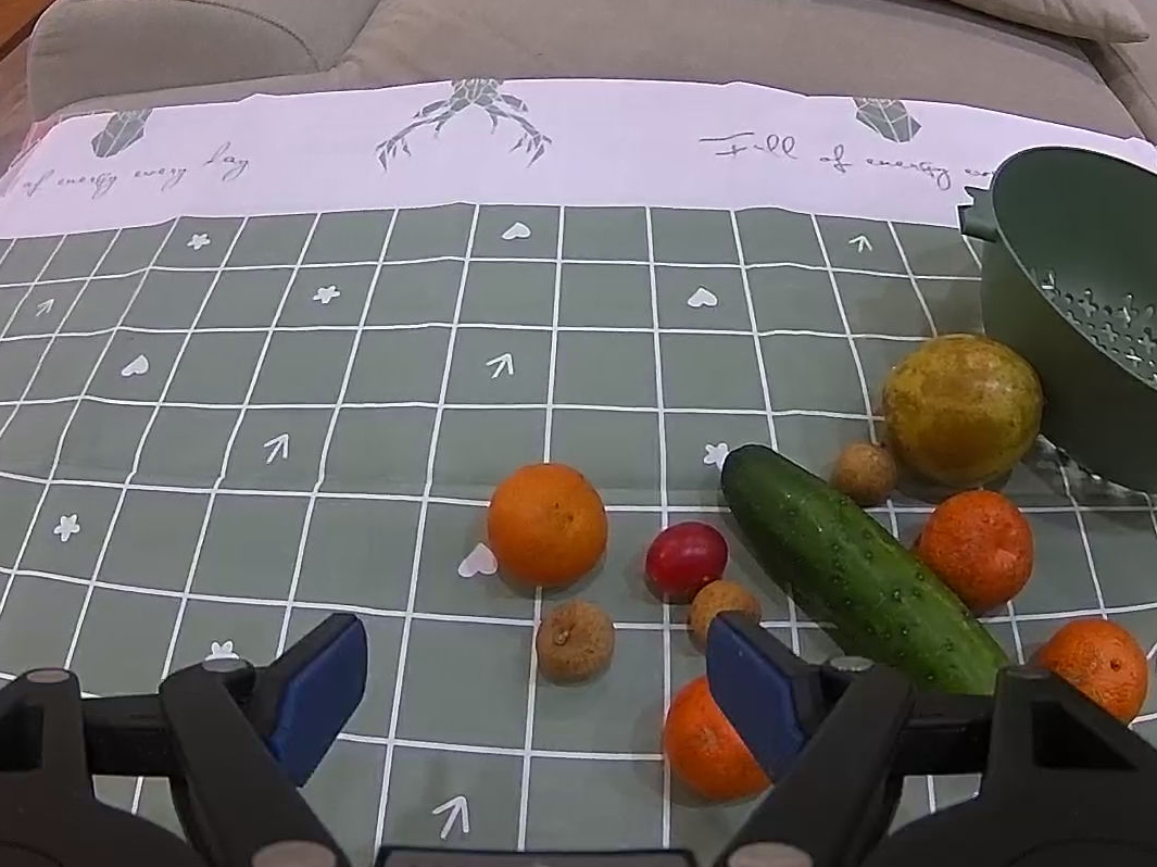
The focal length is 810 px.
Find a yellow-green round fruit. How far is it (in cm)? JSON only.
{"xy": [961, 411], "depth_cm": 28.2}
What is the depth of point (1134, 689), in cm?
22.4
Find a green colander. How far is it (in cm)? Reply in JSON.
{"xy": [1152, 318], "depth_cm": 36.9}
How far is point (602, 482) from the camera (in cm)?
33.2
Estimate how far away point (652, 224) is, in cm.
43.7
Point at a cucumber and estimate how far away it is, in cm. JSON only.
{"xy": [858, 568], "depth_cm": 26.6}
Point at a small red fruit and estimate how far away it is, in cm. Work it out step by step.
Location: (687, 560)
Opposite edges: (648, 588), (720, 532)
Size in the image = √((720 − 648)² + (588 − 532)²) = 91 px
Actual size ≈ 3.4 cm
Depth = focal length × actual size ÷ size in the image = 810 × 3.4 ÷ 91 = 30.3 cm
